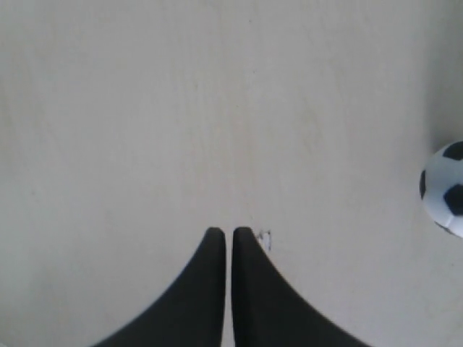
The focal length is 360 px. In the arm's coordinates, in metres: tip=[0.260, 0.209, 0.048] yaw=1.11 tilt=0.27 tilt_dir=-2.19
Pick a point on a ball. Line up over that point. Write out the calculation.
Ball: at (441, 181)
Spot straight below the gripper: (256, 195)
Error right in the image ≈ 0.066 m
Error up in the image ≈ 0.025 m
Image right, in the arm's axes = (cos(yaw), sin(yaw)) = (cos(1.11), sin(1.11)) = (0.445, 0.896)
Image up, in the arm's axes = (-sin(yaw), cos(yaw)) = (-0.896, 0.445)
Move = error right * image right + error up * image up = 0.066 * (0.445, 0.896) + 0.025 * (-0.896, 0.445) = (0.007, 0.070) m
Goal = tip + move = (0.260, 0.209) + (0.007, 0.070) = (0.267, 0.279) m
Distance to move = sqrt(0.007^2 + 0.070^2) = 0.070 m
Lined up before the move (within 0.02 m)? 0.070 >= 0.02, so no
